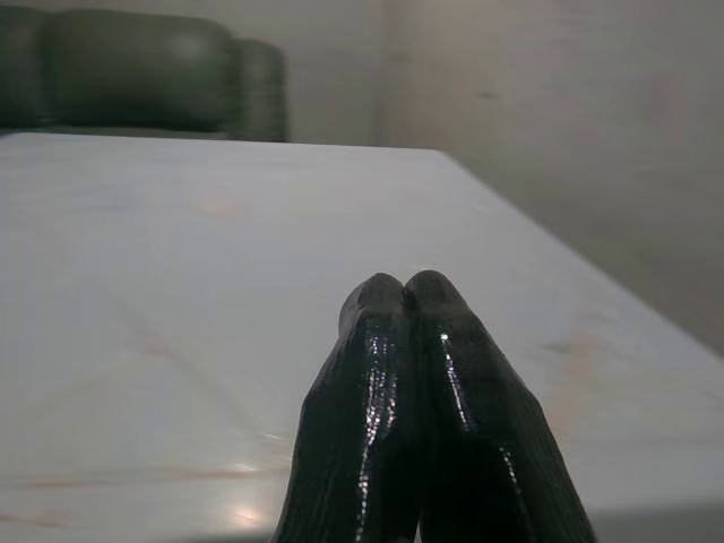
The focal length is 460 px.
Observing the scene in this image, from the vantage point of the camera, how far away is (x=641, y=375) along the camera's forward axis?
25.4cm

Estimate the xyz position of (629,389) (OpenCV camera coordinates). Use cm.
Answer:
(13.8, 6.5, 24.0)

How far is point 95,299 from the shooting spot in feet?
0.940

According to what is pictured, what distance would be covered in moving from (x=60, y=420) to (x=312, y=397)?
0.188 meters

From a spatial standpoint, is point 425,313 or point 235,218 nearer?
point 425,313

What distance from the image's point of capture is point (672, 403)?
0.233m

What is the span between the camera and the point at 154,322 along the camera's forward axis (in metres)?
0.268

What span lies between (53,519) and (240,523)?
0.063 m

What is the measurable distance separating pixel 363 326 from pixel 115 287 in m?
0.285

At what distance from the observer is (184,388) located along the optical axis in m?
0.220

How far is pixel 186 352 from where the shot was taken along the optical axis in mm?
245

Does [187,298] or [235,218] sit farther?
[235,218]

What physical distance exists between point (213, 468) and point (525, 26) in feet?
2.892

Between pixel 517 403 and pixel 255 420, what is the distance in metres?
0.166

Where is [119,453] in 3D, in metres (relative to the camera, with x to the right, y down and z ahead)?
(-0.100, 0.076, 0.183)

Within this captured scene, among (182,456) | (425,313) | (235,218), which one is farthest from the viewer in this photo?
(235,218)

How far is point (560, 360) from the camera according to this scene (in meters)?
0.261

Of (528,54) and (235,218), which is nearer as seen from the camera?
(235,218)

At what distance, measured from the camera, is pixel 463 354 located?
6.7 centimetres

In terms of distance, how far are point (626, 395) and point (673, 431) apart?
26mm

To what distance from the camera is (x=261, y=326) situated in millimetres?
273

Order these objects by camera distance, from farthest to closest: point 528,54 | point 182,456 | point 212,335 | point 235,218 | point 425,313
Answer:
point 528,54
point 235,218
point 212,335
point 182,456
point 425,313

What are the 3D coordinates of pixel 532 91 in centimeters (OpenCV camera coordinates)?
(29.1, -30.7, 80.3)
